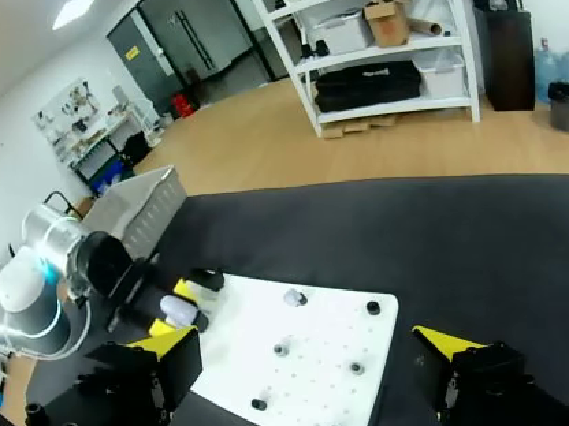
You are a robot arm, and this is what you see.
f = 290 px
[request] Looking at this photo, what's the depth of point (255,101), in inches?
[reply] 138.2 inches.
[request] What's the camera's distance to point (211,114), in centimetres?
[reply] 403.6 centimetres.
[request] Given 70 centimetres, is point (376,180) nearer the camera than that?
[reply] Yep.
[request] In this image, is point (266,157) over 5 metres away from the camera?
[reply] Nope.
